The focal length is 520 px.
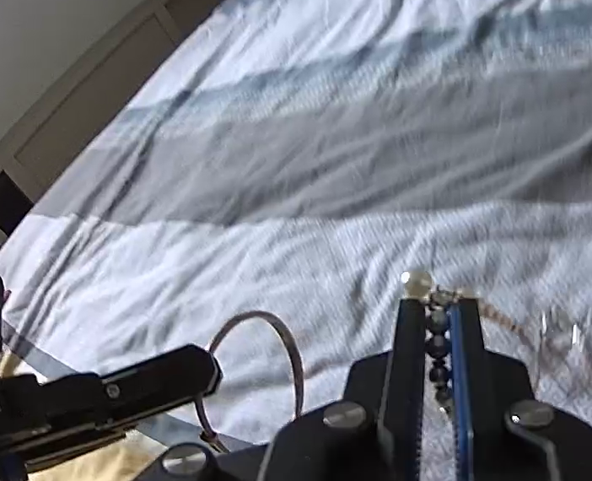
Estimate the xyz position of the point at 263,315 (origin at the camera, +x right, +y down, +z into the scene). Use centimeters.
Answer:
(-2.4, 5.2, 36.4)

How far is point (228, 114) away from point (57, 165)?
104.3cm

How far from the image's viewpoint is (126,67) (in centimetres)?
160.4

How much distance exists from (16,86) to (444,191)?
4.691 feet

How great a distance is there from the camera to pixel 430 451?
0.235 meters

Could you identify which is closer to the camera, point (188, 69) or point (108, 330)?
point (108, 330)

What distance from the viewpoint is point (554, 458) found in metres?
0.065

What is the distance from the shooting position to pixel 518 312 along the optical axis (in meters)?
0.256

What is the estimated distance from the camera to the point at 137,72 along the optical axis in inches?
64.47

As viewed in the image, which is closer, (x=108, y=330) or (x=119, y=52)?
(x=108, y=330)

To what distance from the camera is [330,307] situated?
339 millimetres

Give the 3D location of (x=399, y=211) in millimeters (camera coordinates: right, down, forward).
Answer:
(73, -20, 360)

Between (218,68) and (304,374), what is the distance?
0.623 meters

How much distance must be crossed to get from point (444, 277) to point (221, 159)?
13.35 inches

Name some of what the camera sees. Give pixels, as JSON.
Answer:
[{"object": "pale pearl-like bead", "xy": [418, 283]}, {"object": "beaded chain", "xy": [439, 357]}]

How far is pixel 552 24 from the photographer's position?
411 mm

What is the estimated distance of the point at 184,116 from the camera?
740mm

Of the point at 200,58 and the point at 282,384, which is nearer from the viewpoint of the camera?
the point at 282,384
